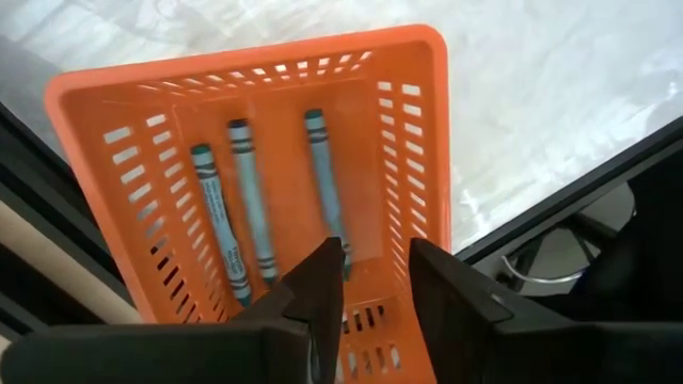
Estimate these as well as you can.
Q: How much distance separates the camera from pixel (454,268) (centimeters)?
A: Roughly 8.2 cm.
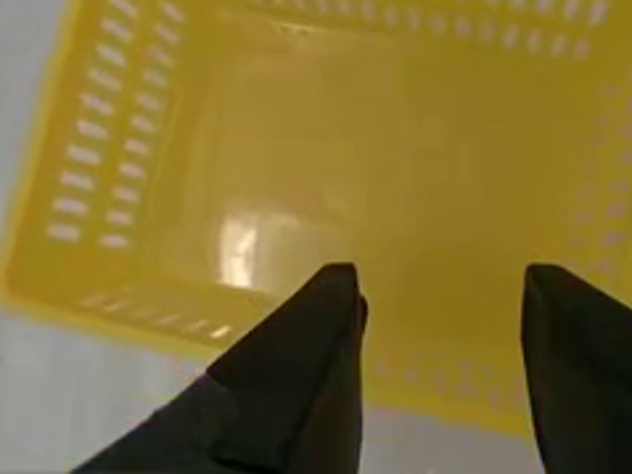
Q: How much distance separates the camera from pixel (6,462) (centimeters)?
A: Roughly 26.0 cm.
